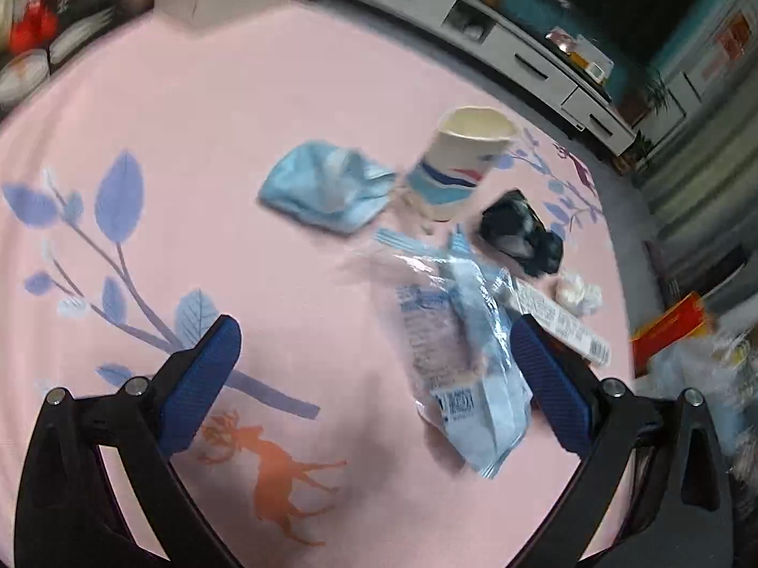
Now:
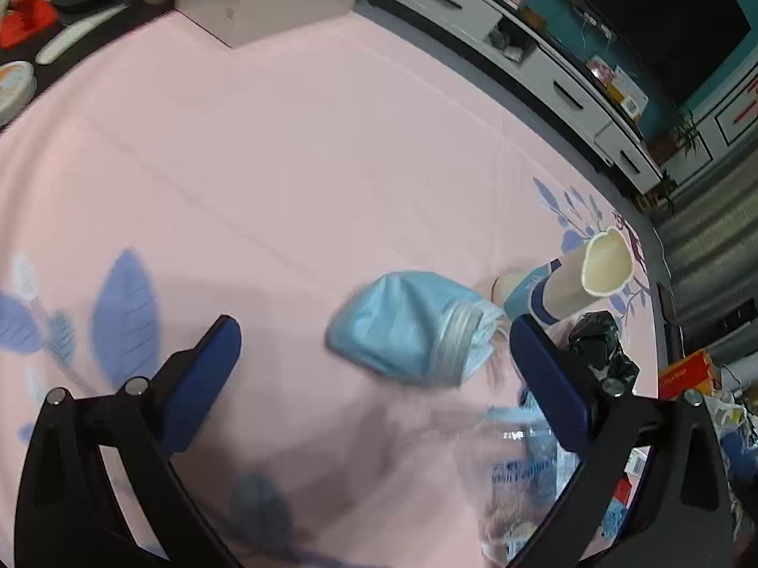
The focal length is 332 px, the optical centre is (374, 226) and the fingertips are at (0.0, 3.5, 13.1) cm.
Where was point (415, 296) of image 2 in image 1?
[314, 151]
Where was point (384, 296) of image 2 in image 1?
[295, 157]
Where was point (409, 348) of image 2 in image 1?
[310, 184]
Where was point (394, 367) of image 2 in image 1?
[305, 207]
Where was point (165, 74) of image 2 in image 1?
[150, 51]
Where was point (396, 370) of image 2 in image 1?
[306, 209]
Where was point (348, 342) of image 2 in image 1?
[271, 189]
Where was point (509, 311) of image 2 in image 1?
[412, 183]
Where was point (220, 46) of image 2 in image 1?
[191, 31]
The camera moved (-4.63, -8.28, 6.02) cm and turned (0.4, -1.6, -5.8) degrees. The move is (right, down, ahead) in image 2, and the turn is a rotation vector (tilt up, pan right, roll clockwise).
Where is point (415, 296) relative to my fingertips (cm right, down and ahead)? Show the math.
Match in image 1: (314, 151)
Lens distortion: small
Without the rotation = (314, 151) rotated by (-0.4, 1.6, 5.8) degrees = (331, 149)
Parallax in y = 149 − 296 = -147 px
Pixels from centre = 149 − 226 = -77 px
Depth = (focal length × move down − pixels from centre × move ahead) / parallax = (332 × (-8.28) − (-77) × 6.02) / (-147) = (-2748.96 − (-463.54)) / (-147) = -2285.42 / (-147) = 15.5 cm
Right of the camera = (x − centre x) × depth / focal length = (415 − 374) × 15.5 / 332 = 1.9 cm
Down from the camera = (y − centre y) × depth / focal length = (296 − 226) × 15.5 / 332 = 3.3 cm
Offset = (right, down, depth) − fingertips = (1.9, 3.3, 15.5) − (0.0, 3.5, 13.1) = (1.9, -0.2, 2.4) cm
Would the fingertips close on that exact spot? no
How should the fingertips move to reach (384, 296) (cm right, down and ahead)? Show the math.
Match in image 1: (295, 157)
Lens distortion: small
Without the rotation = (295, 157) rotated by (-0.4, 1.6, 5.8) degrees = (312, 153)
Parallax in y = 153 − 296 = -143 px
Pixels from centre = 153 − 226 = -73 px
Depth = (focal length × move down − pixels from centre × move ahead) / parallax = (332 × (-8.28) − (-73) × 6.02) / (-143) = (-2748.96 − (-439.46)) / (-143) = -2309.5 / (-143) = 16.2 cm
Right of the camera = (x − centre x) × depth / focal length = (384 − 374) × 16.2 / 332 = 0.5 cm
Down from the camera = (y − centre y) × depth / focal length = (296 − 226) × 16.2 / 332 = 3.4 cm
Offset = (right, down, depth) − fingertips = (0.5, 3.4, 16.2) − (0.0, 3.5, 13.1) = (0.5, -0.1, 3.1) cm
Would the fingertips close on that exact spot? no
